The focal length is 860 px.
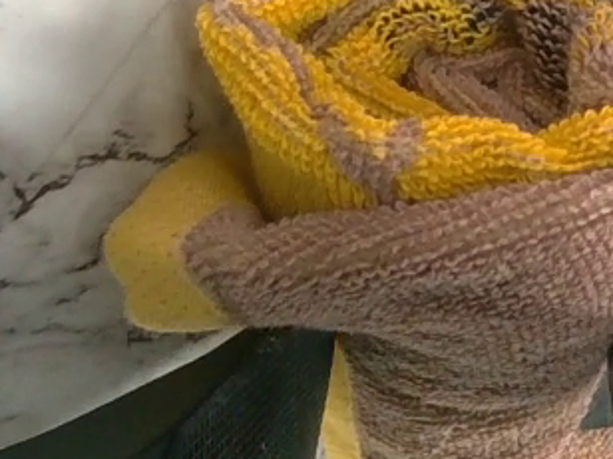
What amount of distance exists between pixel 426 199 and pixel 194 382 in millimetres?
34

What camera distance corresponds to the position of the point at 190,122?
0.421 feet

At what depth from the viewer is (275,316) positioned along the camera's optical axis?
111mm

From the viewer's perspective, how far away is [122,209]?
5.04 inches

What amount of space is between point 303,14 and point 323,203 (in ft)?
0.084

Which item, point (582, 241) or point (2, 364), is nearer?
point (582, 241)

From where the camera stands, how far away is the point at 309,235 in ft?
0.346

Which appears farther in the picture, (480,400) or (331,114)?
(480,400)

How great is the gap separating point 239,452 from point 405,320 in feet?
0.079

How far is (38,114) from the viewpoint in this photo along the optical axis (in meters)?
0.113

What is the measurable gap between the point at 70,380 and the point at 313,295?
0.049 meters

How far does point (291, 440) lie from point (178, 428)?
36mm

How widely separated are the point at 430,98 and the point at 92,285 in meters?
0.054

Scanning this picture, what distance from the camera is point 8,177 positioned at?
11.5cm

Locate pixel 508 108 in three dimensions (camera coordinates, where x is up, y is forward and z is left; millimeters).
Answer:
(16, 113, -27)

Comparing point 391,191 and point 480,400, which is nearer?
point 391,191

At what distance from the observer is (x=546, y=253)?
100 mm

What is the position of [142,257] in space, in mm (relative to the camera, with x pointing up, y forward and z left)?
(-3, 120, 20)

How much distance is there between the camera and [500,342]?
11.3 cm

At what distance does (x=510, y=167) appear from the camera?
0.099 meters

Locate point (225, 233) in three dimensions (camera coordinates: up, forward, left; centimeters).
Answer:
(0.0, 11.2, 0.9)
